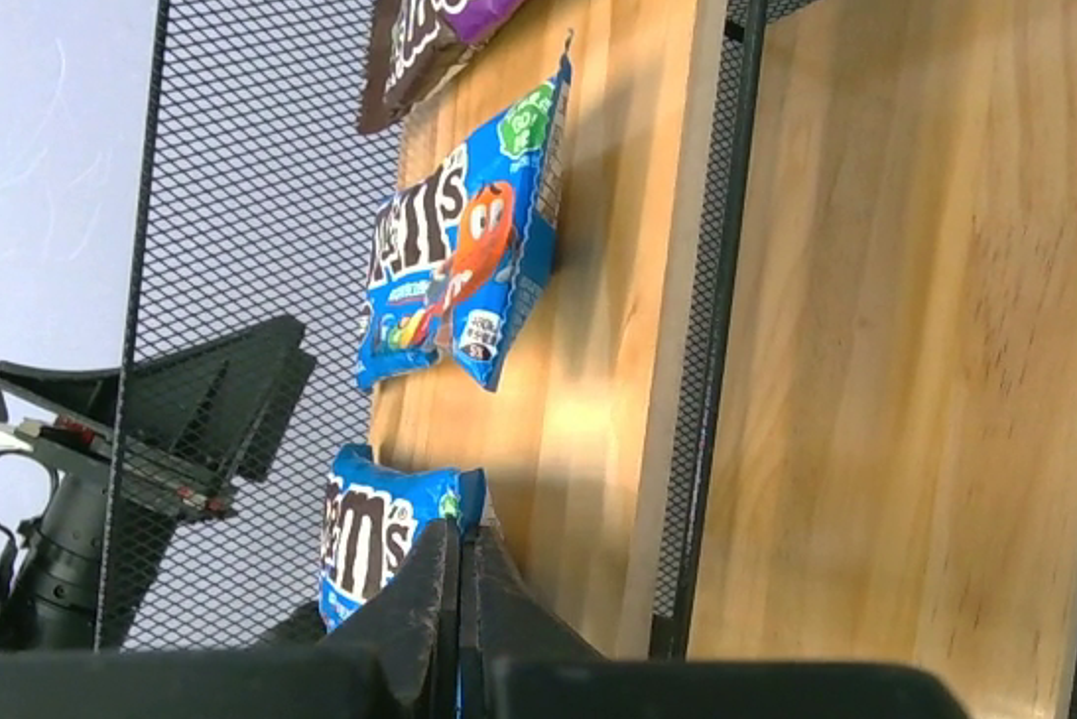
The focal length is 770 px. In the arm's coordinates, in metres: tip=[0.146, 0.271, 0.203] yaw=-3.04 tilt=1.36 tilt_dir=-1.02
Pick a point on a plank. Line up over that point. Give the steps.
Plank: pixel (906, 473)
Going straight down, the gripper lands at: (564, 552)
Error right in the image ≈ -0.024 m (measured in the arm's xy plane; from this camera angle, the point appears right of the landing spot)
Error up in the image ≈ 0.034 m
Image right, in the arm's axes = (cos(yaw), sin(yaw)) = (cos(-3.04), sin(-3.04)) = (-0.995, -0.101)
Image up, in the arm's axes = (-sin(yaw), cos(yaw)) = (0.101, -0.995)
Move = error right · image right + error up · image up = -0.024 · (-0.995, -0.101) + 0.034 · (0.101, -0.995) = (0.027, -0.031) m
Goal = tip + move = (0.146, 0.271) + (0.027, -0.031) = (0.173, 0.240) m
Distance to move = √(0.027² + (-0.031)²) = 0.041 m
Lined up already (within 0.02 m)? 0.041 ≥ 0.02, so no
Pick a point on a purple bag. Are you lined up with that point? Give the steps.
Purple bag: pixel (430, 26)
Going straight down, the gripper lands at: (564, 552)
Error right in the image ≈ -0.025 m
Error up in the image ≈ 0.137 m
Image right, in the arm's axes = (cos(yaw), sin(yaw)) = (cos(-3.04), sin(-3.04)) = (-0.995, -0.101)
Image up, in the arm's axes = (-sin(yaw), cos(yaw)) = (0.101, -0.995)
Move = error right · image right + error up · image up = -0.025 · (-0.995, -0.101) + 0.137 · (0.101, -0.995) = (0.039, -0.134) m
Goal = tip + move = (0.146, 0.271) + (0.039, -0.134) = (0.185, 0.137) m
Distance to move = √(0.039² + (-0.134)²) = 0.140 m
Lined up (within 0.02 m)? 0.140 ≥ 0.02, so no
